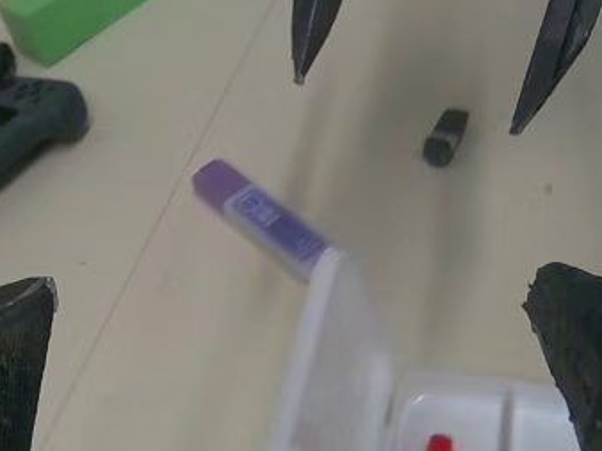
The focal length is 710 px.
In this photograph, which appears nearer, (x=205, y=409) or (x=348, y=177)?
(x=205, y=409)

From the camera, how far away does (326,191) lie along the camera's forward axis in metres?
0.43

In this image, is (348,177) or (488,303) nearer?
(488,303)

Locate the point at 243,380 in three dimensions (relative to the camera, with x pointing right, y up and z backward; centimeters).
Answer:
(-2.9, -7.7, -34.8)

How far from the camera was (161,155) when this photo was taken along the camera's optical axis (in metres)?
0.48

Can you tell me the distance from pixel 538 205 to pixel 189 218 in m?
0.20

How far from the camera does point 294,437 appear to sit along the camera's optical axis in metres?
0.22

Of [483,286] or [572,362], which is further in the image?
[483,286]

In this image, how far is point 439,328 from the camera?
0.35m

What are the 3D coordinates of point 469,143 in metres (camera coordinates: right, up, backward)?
(0.100, 0.049, -0.433)

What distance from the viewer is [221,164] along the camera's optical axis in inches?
17.60

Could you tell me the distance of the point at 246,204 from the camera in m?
0.42

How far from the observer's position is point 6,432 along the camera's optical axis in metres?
0.08

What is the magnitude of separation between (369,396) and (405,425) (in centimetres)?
2.0

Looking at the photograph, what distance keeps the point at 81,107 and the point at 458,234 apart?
0.944 ft

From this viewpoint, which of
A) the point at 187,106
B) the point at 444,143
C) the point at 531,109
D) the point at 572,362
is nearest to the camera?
the point at 572,362

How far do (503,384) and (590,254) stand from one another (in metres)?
0.09

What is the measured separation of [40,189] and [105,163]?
5.0 centimetres

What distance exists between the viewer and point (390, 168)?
16.98 inches

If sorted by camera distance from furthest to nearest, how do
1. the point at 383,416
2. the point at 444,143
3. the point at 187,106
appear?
the point at 187,106
the point at 444,143
the point at 383,416

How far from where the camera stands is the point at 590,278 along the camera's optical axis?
9.7cm

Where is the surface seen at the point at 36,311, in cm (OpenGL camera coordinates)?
(-3.6, -1.2, -9.3)

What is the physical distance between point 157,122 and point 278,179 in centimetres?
12.4
